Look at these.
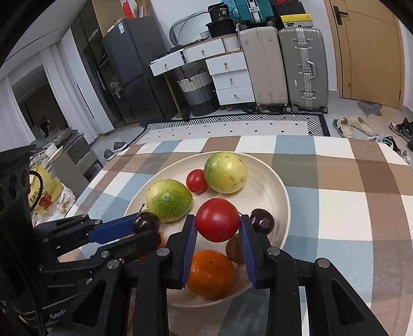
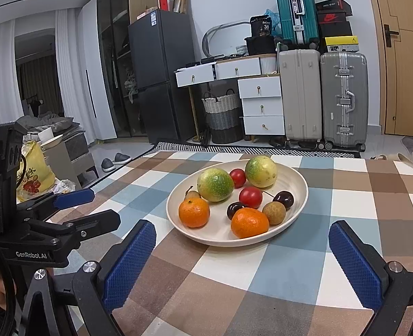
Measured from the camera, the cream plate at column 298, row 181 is 12.6 inches away.
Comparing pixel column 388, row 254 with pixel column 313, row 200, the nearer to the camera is pixel column 388, row 254.
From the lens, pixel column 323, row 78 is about 56.9 inches away.
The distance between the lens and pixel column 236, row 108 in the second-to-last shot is 73.0 inches.
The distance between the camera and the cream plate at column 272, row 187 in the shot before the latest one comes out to 7.5 inches.
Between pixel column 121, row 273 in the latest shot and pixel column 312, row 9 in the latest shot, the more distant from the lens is pixel column 312, row 9 in the latest shot.
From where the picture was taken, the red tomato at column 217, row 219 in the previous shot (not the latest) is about 4.4 inches away.
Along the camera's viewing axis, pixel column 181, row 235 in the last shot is 11.8 inches out.
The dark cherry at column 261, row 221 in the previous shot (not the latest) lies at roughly 6.0 inches from the camera.
